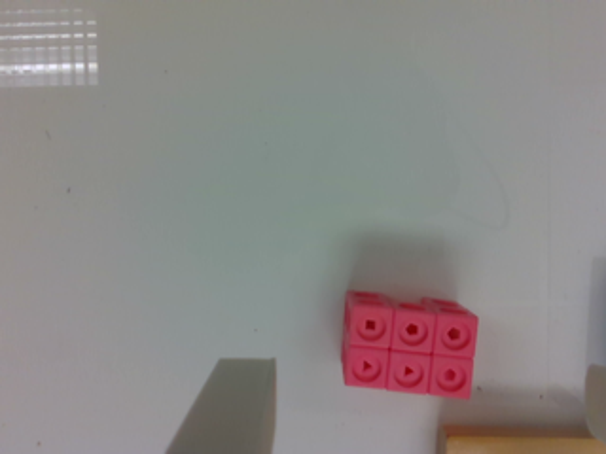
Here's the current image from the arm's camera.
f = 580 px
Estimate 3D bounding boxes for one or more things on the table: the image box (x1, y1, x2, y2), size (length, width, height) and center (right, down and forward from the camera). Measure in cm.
- pink cube block: [345, 291, 394, 348]; [2.2, 2.1, 3.8]; [3.1, 4.4, 29.1] cm

